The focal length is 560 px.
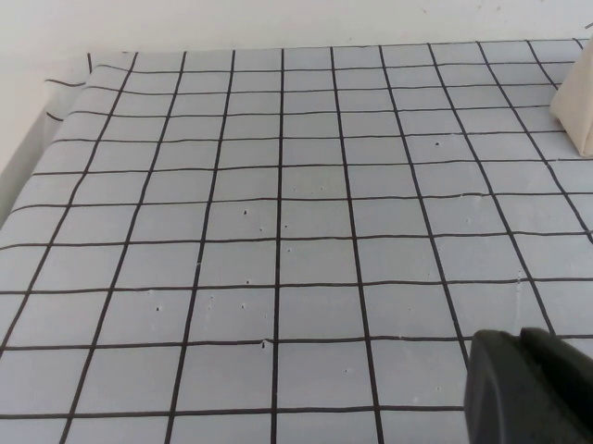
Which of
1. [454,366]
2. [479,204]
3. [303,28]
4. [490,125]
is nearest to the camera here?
[454,366]

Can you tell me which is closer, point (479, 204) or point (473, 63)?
point (479, 204)

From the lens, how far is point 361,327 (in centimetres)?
29.4

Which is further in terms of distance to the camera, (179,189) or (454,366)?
(179,189)

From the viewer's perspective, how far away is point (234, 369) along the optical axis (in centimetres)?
27.7

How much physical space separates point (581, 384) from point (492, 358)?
1.4 cm

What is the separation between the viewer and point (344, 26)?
532mm

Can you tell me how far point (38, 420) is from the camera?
0.259 metres

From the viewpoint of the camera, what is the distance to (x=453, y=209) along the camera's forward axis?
14.30 inches

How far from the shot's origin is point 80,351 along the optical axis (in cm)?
28.7

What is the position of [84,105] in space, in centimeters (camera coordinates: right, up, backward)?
(-17.3, 10.7, -47.0)

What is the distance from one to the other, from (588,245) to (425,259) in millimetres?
99

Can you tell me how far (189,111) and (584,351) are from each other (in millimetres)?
332

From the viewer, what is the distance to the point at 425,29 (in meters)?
0.537

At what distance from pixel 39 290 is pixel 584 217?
0.330m

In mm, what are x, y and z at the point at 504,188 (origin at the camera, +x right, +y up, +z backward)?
(142, 31, -379)

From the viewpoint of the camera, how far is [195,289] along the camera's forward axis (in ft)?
1.038
